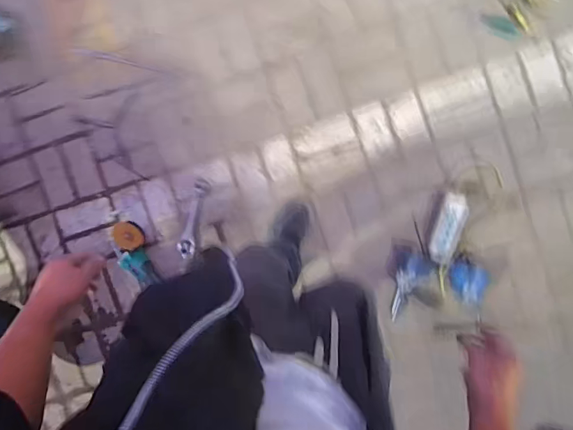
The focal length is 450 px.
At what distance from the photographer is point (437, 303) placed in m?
1.37

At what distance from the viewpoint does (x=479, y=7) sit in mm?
1299

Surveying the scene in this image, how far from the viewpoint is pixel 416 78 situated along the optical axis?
4.360ft

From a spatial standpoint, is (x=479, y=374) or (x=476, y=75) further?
(x=476, y=75)

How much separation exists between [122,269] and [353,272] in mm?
692

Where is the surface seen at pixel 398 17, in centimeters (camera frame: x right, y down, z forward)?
(32.7, -57.8, 130.6)

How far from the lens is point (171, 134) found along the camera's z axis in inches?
53.33

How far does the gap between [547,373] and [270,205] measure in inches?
40.54

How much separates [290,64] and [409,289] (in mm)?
766

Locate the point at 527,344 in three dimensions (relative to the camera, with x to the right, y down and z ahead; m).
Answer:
(0.769, 0.412, 1.509)

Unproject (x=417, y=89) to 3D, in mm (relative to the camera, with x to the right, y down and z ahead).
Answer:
(385, -372, 1336)

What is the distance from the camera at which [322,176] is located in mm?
1383

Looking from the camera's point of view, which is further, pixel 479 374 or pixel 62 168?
pixel 62 168

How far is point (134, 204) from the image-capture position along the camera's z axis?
4.494 feet

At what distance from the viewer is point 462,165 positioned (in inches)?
54.68

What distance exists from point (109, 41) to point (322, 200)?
0.79 meters

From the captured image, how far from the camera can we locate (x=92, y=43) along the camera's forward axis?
1273mm

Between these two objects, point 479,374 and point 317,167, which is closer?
point 479,374

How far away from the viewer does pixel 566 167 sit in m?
1.39

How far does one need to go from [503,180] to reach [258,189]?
0.74 meters

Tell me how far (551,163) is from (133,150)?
4.147ft
